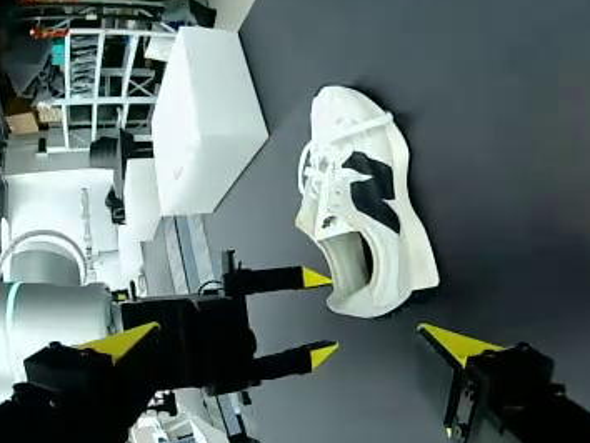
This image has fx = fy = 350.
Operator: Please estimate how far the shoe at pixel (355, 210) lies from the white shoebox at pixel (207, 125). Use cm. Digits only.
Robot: 35.5
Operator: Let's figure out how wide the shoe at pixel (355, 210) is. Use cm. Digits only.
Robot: 12.8
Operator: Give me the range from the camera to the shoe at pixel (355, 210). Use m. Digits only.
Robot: 0.350
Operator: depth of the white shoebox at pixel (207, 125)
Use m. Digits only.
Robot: 0.595
